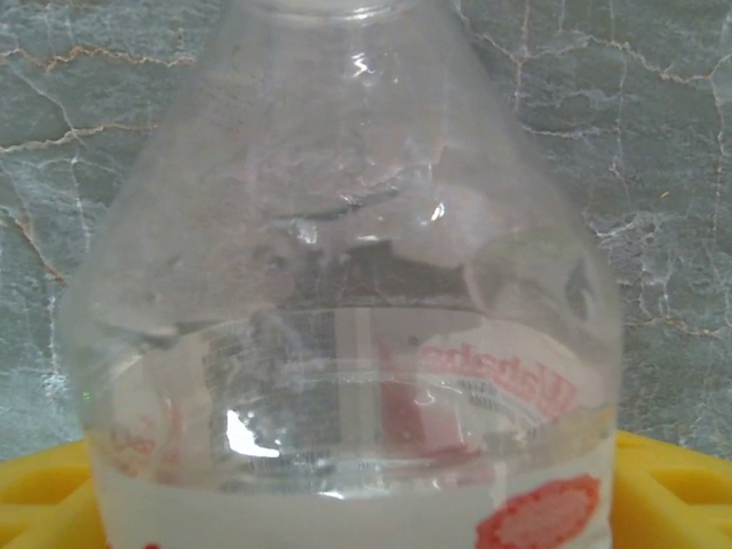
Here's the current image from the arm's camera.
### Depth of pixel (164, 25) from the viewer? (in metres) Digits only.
0.088

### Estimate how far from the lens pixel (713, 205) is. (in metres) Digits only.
0.097

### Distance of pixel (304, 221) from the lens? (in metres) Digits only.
0.091

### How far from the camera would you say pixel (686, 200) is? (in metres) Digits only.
0.096

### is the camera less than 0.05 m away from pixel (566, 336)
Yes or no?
no

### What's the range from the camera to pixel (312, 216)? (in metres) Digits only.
0.091

